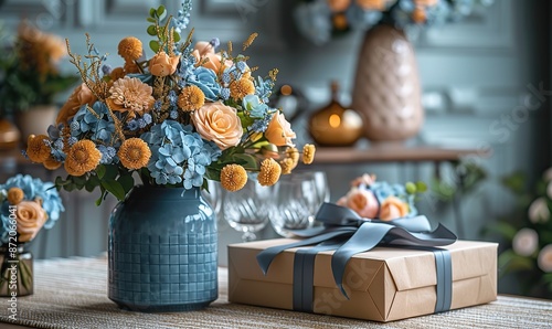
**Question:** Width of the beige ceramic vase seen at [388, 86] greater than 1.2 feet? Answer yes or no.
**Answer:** no

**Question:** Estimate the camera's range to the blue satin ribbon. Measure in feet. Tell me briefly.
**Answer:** About 6.8 feet from the camera.

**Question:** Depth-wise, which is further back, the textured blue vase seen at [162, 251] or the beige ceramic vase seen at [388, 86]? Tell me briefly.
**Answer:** the beige ceramic vase

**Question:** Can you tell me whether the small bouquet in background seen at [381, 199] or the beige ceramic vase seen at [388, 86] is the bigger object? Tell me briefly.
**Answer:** I'd go with the beige ceramic vase.

